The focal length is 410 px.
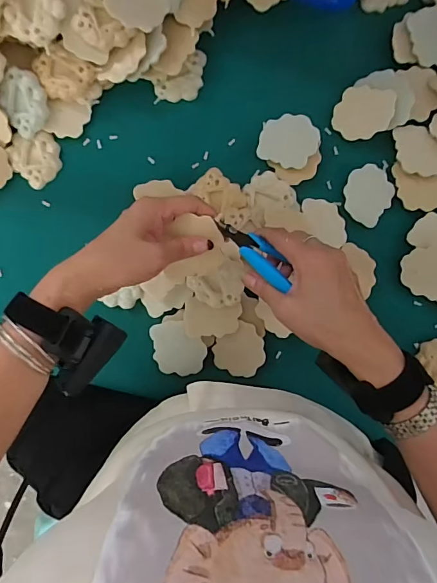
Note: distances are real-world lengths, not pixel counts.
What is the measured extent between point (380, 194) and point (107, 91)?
0.329 metres

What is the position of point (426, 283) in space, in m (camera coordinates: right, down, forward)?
(0.237, -0.009, 0.464)

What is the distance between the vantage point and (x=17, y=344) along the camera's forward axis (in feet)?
0.960

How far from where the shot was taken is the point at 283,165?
1.484ft

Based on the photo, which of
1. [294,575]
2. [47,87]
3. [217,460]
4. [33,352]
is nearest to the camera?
[294,575]

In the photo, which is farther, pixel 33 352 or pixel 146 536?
pixel 33 352

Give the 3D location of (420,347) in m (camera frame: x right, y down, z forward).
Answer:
(0.237, 0.066, 0.477)

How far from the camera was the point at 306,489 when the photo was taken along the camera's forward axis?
0.214m

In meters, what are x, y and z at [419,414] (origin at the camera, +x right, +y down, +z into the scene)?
(0.146, 0.089, 0.296)

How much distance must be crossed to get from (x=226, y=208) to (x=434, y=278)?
250mm

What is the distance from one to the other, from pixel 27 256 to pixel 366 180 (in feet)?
1.294

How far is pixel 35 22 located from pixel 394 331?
0.492 meters

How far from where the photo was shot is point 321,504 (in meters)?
0.201

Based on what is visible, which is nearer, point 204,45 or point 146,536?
point 146,536

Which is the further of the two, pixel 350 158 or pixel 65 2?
pixel 350 158

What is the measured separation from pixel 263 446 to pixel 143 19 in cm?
40.5

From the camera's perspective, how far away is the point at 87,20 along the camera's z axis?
15.55 inches

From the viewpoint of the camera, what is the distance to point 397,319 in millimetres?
476

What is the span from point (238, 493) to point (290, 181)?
1.130 ft

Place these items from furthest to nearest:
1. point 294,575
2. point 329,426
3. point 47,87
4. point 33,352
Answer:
point 47,87 → point 329,426 → point 33,352 → point 294,575

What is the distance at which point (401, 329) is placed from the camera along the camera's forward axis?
1.569 feet

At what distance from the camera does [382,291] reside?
0.469 m

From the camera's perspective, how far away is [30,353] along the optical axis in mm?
296
